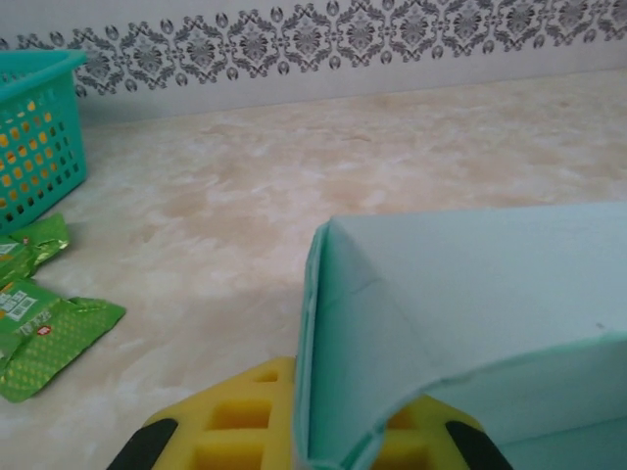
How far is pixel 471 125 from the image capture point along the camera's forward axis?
38.4 cm

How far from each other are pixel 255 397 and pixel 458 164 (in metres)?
0.309

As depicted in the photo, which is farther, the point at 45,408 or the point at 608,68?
the point at 608,68

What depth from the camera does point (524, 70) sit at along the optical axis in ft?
1.514

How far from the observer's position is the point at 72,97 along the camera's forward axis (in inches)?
12.60

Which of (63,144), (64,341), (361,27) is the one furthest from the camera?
(361,27)

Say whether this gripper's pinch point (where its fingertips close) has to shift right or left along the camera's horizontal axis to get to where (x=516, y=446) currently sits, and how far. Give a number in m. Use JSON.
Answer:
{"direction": "right", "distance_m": 0.086}

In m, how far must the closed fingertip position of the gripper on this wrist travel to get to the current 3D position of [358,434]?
0.036

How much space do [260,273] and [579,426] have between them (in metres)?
0.180

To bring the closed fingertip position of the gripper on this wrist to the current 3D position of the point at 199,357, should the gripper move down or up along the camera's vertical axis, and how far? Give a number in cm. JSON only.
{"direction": "down", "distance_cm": 2.9}

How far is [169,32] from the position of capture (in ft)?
1.358

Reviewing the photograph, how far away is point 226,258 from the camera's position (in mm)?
263

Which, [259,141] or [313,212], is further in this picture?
[259,141]

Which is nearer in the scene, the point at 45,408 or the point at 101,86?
the point at 45,408

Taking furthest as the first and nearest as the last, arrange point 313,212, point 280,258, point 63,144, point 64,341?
1. point 63,144
2. point 313,212
3. point 280,258
4. point 64,341

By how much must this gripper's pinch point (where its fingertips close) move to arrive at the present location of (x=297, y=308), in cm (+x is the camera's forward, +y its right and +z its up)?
(13.1, -0.6, -0.7)

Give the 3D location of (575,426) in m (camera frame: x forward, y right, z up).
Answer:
(0.163, 0.115, -0.080)

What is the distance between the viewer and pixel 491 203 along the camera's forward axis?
11.23 inches

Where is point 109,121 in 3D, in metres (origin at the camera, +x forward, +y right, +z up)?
(0.469, -0.243, 0.143)

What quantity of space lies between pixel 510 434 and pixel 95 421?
18.7cm

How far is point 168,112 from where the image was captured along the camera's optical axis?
0.467 meters

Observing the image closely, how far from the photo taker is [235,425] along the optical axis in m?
0.073

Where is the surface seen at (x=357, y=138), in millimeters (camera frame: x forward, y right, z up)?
(383, 50, 99)

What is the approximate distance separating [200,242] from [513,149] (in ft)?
0.924

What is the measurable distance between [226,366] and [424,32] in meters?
0.414

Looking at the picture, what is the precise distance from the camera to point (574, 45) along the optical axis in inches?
17.62

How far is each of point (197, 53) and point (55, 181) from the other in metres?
0.211
